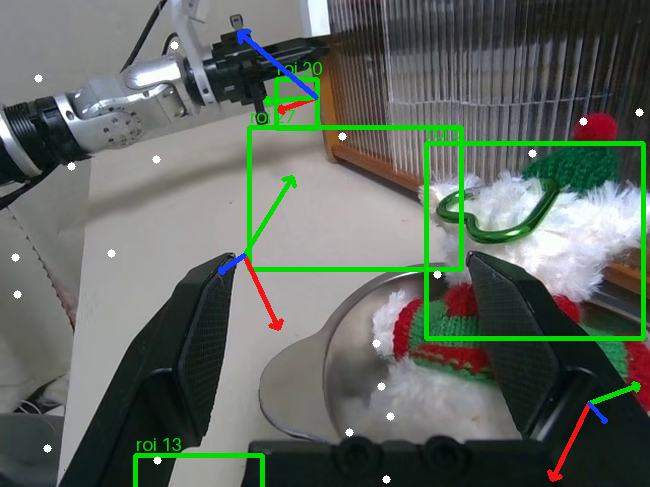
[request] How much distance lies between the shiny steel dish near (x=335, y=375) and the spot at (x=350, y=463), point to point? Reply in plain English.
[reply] roughly 10.5 centimetres
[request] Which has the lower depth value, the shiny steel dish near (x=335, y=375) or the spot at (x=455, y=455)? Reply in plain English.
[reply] The spot at (x=455, y=455) sits closer.
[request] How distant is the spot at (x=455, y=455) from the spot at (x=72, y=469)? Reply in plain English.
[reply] I'd say 5.5 centimetres.
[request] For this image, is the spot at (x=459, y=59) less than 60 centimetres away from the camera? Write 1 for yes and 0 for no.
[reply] 1
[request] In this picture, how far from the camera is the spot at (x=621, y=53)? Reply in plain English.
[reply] Approximately 17.5 centimetres.
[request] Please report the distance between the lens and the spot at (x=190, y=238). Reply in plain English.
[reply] Around 36.6 centimetres.
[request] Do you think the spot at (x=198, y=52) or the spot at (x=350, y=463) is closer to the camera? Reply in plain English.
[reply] the spot at (x=350, y=463)
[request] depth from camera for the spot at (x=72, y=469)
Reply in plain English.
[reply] About 5.6 centimetres.
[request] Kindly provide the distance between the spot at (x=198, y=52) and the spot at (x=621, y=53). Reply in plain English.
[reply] Looks like 30.9 centimetres.
